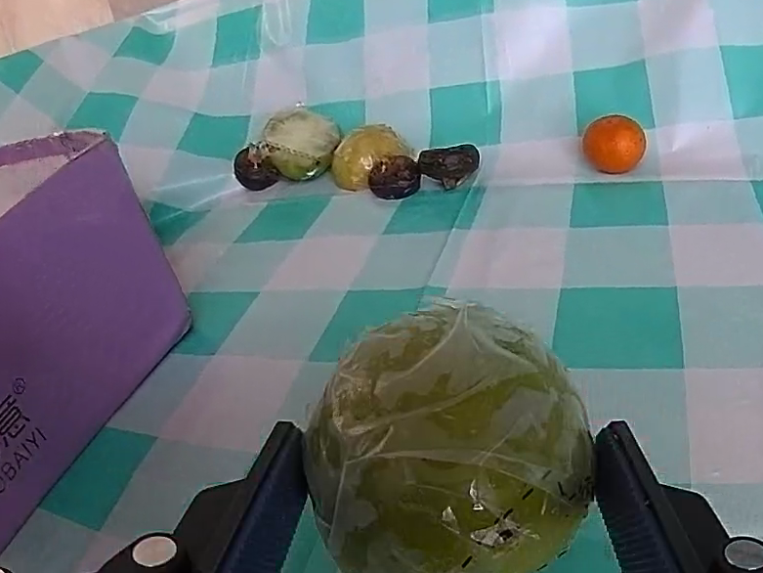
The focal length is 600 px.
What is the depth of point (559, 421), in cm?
10.4
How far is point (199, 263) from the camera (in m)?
0.385
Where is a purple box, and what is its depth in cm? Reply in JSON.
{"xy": [43, 266], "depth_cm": 22.1}
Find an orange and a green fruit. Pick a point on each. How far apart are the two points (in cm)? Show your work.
Orange: at (613, 142), depth ≈ 36.4 cm
Green fruit: at (449, 447), depth ≈ 9.6 cm
Difference across the image ≈ 15.5 cm
Depth difference = 36.4 − 9.6 = 26.8 cm
Distance = √(difference across the image² + depth difference²) = √(15.5² + 26.8²) = 31.0 cm
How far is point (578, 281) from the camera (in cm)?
29.1
